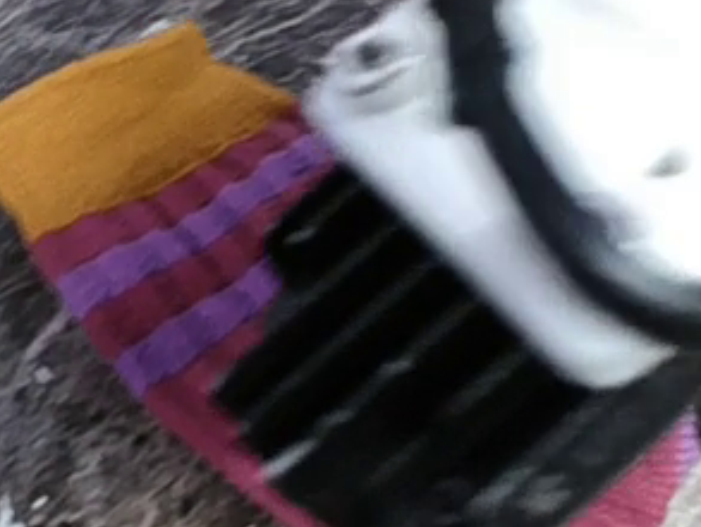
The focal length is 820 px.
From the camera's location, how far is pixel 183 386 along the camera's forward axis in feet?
0.52

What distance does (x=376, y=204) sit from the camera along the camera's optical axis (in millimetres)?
65

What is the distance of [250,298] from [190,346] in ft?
0.05

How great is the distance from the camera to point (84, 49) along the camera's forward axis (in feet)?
0.71

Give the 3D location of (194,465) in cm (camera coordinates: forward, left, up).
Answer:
(17.0, 3.3, -4.3)

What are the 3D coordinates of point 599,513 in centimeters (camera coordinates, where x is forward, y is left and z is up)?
(13.4, -4.3, -4.3)

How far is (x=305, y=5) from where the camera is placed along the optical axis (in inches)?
9.29

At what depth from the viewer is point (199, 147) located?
0.19m

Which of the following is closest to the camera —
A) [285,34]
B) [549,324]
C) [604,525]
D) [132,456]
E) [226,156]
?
[549,324]

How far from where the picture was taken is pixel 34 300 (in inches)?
7.11

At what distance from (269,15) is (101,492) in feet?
0.46

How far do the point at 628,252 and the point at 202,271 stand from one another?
13.0 centimetres

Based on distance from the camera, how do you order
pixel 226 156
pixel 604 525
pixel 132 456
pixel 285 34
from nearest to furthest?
pixel 604 525, pixel 132 456, pixel 226 156, pixel 285 34

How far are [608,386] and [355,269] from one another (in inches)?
0.81

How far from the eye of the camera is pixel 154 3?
8.97 inches

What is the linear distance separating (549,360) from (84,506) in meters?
0.14

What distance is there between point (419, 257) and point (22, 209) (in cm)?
14.1

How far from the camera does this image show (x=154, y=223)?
177mm

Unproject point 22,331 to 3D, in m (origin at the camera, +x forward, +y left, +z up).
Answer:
(0.177, 0.075, -0.015)

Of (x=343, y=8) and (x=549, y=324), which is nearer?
(x=549, y=324)

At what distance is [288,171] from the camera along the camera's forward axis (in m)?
0.19

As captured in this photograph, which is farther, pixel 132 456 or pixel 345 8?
pixel 345 8

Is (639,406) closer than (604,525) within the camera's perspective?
Yes
